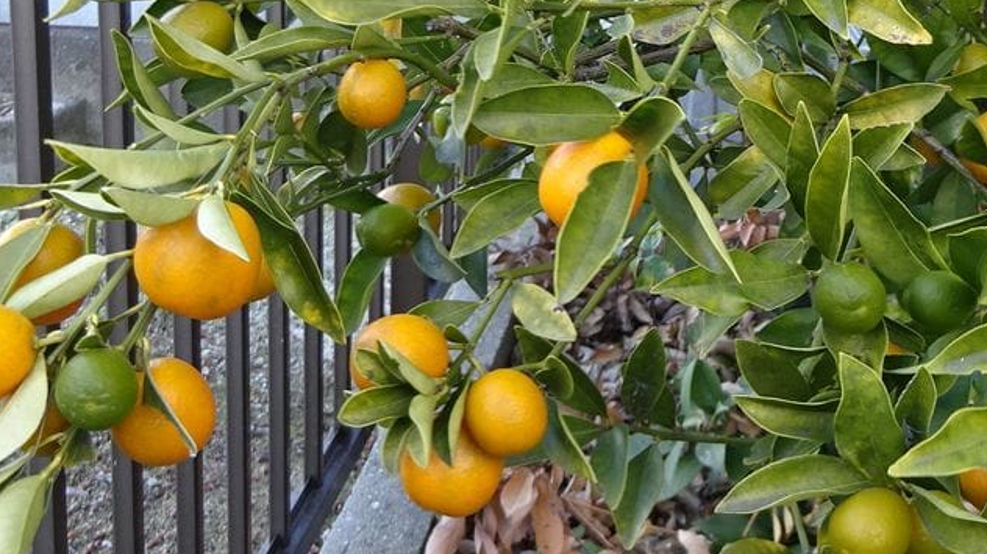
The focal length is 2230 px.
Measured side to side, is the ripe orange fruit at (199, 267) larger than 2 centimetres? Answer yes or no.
Yes

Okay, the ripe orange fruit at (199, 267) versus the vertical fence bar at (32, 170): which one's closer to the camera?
The closer one is the ripe orange fruit.

